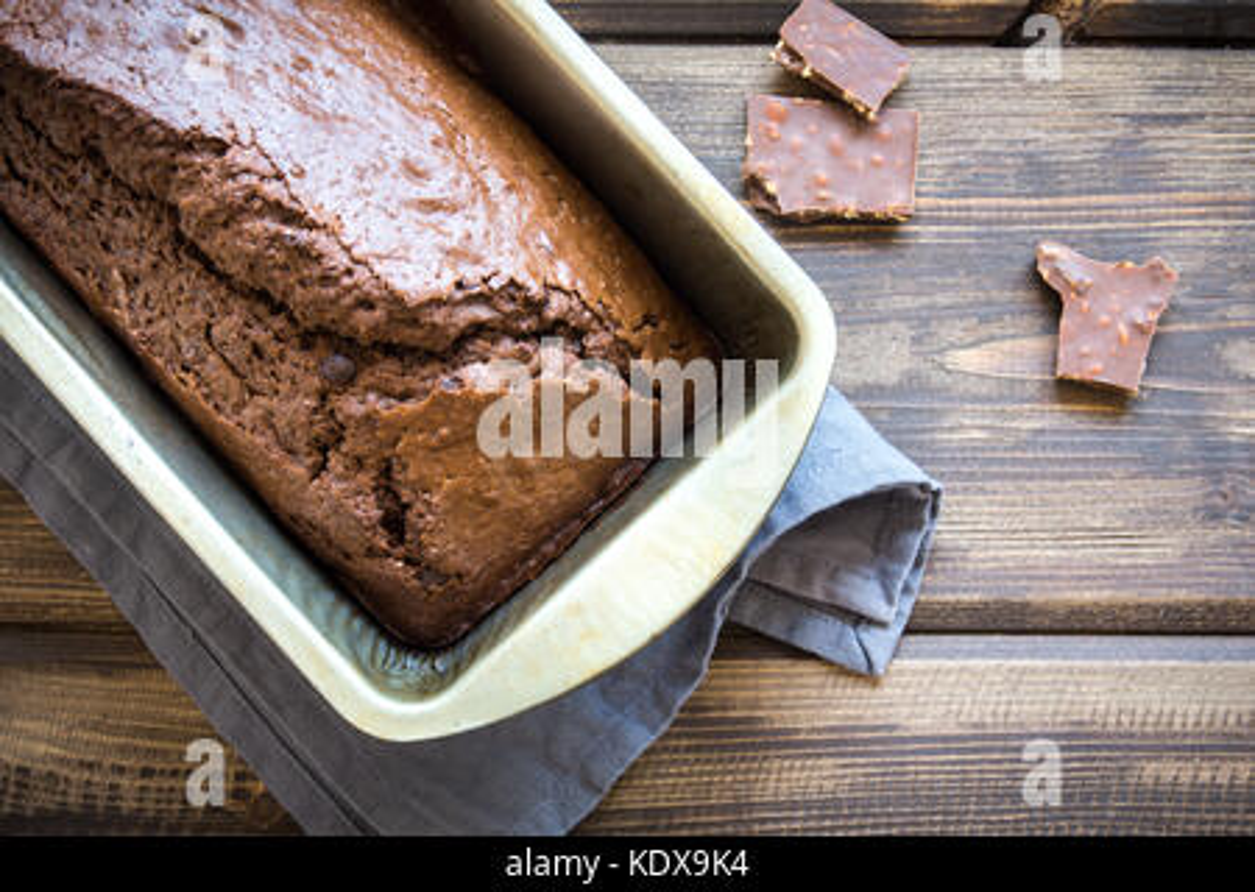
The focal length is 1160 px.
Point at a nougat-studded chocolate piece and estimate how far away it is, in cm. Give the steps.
Pixel: (829, 160)
Edges: (746, 149), (913, 174)
Span in the image = sqrt((913 - 746)^2 + (174 - 149)^2) = 169 px
Physical span ≈ 3.8 cm
Distance = focal length * physical span / span in the image = 1160 * 3.8 / 169 = 26.1 cm
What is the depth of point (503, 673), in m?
0.192
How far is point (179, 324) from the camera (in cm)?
21.3
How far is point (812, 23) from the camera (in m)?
0.259
